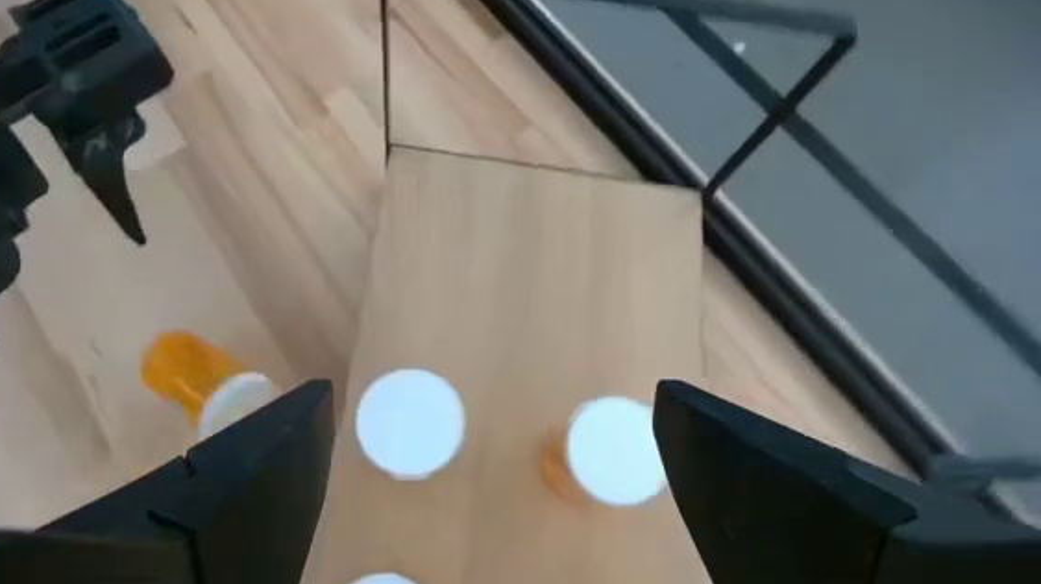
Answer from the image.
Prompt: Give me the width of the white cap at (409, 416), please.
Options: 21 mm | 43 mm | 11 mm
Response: 43 mm

